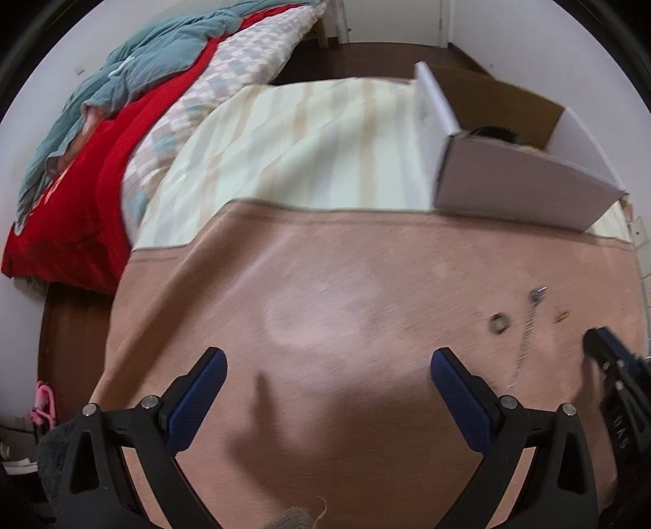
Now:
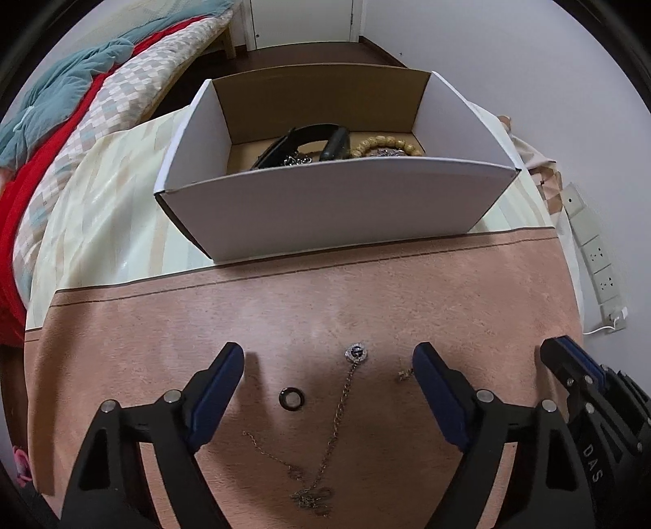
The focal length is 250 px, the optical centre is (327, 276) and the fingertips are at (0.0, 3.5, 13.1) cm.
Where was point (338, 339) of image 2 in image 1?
[525, 283]
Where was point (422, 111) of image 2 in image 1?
[554, 135]
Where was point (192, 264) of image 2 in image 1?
[409, 206]
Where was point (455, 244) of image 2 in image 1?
[578, 237]
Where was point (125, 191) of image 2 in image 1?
[330, 127]
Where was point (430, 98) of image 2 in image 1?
[562, 128]
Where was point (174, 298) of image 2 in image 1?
[395, 231]
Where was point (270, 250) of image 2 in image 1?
[481, 209]
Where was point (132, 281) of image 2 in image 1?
[339, 209]
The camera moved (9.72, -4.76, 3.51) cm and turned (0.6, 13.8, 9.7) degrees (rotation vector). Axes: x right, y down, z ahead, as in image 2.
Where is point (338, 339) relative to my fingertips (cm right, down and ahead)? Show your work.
In image 1: (525, 283)
Lens distortion: too large to triangulate
Depth by eye ≈ 13.1 cm
Right of the camera = (x − centre x) × depth ÷ focal length = (338 − 327) × 13.1 ÷ 250 = 0.6 cm
Down from the camera = (y − centre y) × depth ÷ focal length = (339 − 276) × 13.1 ÷ 250 = 3.3 cm
From the fingertips = (right, down, depth) − fingertips = (0.6, 3.3, 13.1) − (0.0, 3.5, 13.1) = (0.6, -0.2, 0.0) cm
Between the fingers? yes
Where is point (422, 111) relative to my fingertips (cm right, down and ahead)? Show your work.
In image 1: (554, 135)
Lens distortion: too large to triangulate
Depth by eye ≈ 17.0 cm
Right of the camera ≈ 8.1 cm
Down from the camera ≈ -14.2 cm
From the fingertips = (right, down, depth) − fingertips = (8.1, -14.2, 17.0) − (0.0, 3.5, 13.1) = (8.1, -17.7, 3.9) cm
Between the fingers? no
